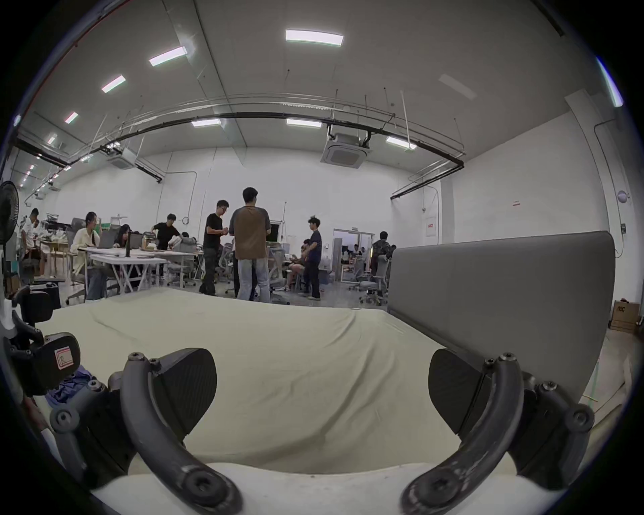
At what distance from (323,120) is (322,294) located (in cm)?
407.9

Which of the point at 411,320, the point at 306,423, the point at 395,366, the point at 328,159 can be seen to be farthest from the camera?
the point at 328,159

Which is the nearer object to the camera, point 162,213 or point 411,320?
point 411,320

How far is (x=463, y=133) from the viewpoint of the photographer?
13.820ft

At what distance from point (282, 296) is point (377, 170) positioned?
6746 mm

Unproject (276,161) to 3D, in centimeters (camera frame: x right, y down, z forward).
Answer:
(-188.2, -396.6, 708.4)

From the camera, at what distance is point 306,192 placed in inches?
285.81

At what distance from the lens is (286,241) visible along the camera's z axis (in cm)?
714.8

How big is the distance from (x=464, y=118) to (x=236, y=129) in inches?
293.61

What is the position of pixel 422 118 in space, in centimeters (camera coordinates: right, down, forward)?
(304.0, -418.5, 421.6)

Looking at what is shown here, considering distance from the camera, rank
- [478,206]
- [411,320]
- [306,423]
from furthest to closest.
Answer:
1. [478,206]
2. [411,320]
3. [306,423]

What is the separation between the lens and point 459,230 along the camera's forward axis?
21.237 ft

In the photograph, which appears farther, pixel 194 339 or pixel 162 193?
pixel 162 193

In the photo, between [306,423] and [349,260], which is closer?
[306,423]

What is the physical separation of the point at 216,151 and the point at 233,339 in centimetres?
886.3

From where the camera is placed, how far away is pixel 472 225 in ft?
18.824

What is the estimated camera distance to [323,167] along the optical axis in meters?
7.346

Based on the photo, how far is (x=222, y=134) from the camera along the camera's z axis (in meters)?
5.770

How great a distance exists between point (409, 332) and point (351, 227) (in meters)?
6.775

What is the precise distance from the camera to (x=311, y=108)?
4542 mm

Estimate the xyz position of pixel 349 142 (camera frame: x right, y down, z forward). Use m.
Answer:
(0.587, -2.494, 3.632)

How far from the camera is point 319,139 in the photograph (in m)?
6.346

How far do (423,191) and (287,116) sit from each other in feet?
23.478
